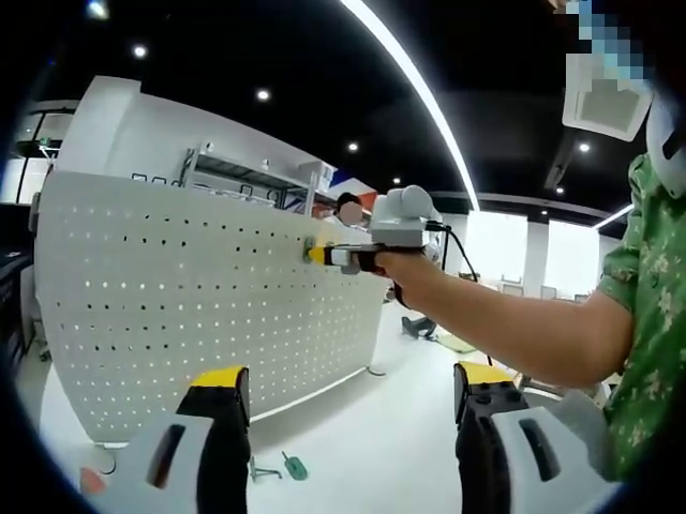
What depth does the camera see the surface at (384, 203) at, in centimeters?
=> 26.8 cm.
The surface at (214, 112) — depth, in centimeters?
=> 200.4 cm.
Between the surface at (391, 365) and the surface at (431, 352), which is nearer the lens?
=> The surface at (391, 365).
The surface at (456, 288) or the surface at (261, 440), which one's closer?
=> The surface at (456, 288).
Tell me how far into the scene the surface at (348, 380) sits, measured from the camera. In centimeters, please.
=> 53.0 cm.
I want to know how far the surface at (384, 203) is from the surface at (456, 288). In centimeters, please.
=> 13.0 cm.
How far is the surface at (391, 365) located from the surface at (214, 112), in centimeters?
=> 314.6 cm.
